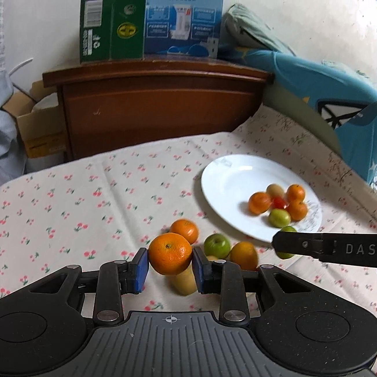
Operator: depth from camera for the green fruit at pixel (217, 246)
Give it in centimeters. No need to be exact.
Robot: 22
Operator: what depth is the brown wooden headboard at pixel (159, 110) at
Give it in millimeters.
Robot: 423
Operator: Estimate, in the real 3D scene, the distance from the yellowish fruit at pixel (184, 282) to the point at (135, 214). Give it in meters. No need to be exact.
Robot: 0.12
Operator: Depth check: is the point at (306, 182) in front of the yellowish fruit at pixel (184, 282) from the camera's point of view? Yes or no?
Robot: no
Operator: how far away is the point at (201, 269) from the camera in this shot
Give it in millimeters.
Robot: 108
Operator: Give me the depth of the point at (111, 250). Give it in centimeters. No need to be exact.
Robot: 23
